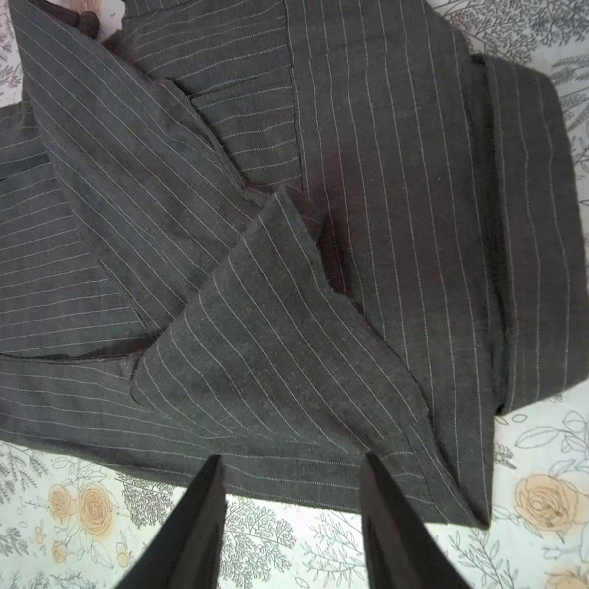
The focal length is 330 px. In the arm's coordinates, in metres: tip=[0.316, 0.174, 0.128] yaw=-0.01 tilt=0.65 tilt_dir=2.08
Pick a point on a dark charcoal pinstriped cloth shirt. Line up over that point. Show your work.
Dark charcoal pinstriped cloth shirt: pixel (247, 252)
Going straight down, the gripper lands at: (352, 396)
Offset right in the image ≈ -0.044 m
Offset up in the image ≈ 0.074 m
Image right, in the arm's axes = (cos(yaw), sin(yaw)) = (cos(-0.01), sin(-0.01)) = (1.000, -0.010)
Image up, in the arm's axes = (-sin(yaw), cos(yaw)) = (0.010, 1.000)
Move = offset right × image right + offset up × image up = -0.044 × (1.000, -0.010) + 0.074 × (0.010, 1.000) = (-0.043, 0.074) m
New position = tip + move = (0.316, 0.174) + (-0.043, 0.074) = (0.273, 0.248) m
Length of the move = √((-0.043)² + 0.074²) = 0.086 m
Lined up before the move (within 0.02 m)? 0.086 ≥ 0.02, so no
